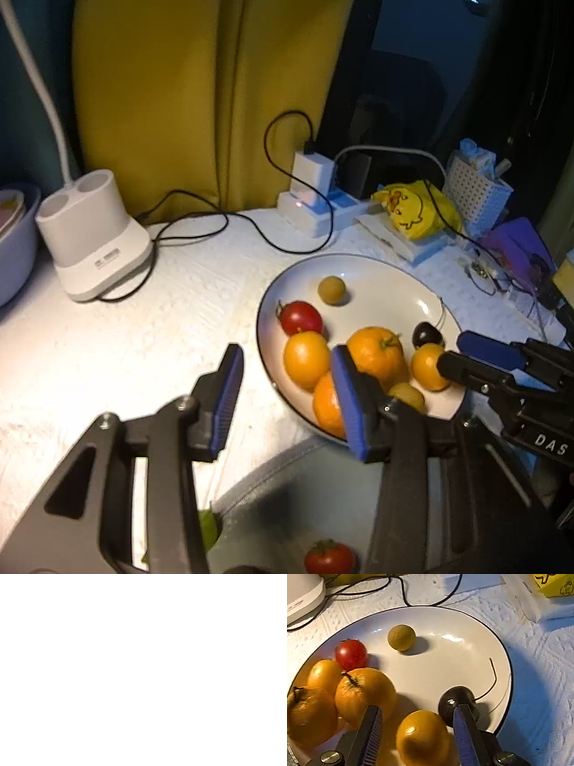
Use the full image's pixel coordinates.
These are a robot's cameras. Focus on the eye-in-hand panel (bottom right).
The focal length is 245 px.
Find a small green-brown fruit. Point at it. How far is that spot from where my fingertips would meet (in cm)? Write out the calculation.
Where the fingertips would meet: at (420, 714), depth ≈ 12.9 cm
Small green-brown fruit: at (401, 638), depth ≈ 21.6 cm
Forward = object depth - fingertip depth = 21.6 - 12.9 = 8.7 cm
Right of the fingertips ≈ -1.6 cm
Down from the fingertips ≈ -4.5 cm
Distance = √(forward² + right² + down²) = √(8.7² + (-1.6)² + (-4.5)²) = 9.9 cm
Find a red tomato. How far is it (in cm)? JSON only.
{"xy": [352, 654], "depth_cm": 20.4}
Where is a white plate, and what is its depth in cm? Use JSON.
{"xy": [460, 634], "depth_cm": 20.6}
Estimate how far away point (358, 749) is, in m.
0.083
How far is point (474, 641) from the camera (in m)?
0.194
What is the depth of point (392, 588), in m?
0.335
